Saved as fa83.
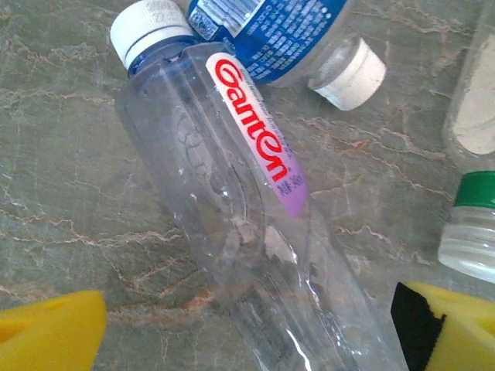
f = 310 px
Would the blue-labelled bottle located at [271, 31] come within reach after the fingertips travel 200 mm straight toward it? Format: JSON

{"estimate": true}

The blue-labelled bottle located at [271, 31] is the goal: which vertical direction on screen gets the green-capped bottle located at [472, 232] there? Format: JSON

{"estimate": "up"}

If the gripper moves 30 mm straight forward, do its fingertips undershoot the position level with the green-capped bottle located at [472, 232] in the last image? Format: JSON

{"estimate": true}

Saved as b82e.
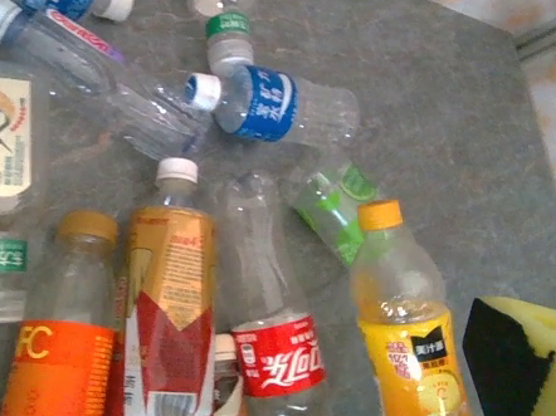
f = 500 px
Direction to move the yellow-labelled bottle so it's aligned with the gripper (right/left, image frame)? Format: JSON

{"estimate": "left"}

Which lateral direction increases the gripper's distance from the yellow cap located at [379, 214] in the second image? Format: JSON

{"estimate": "left"}

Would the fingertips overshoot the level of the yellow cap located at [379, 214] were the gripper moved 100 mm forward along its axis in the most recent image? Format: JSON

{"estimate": false}

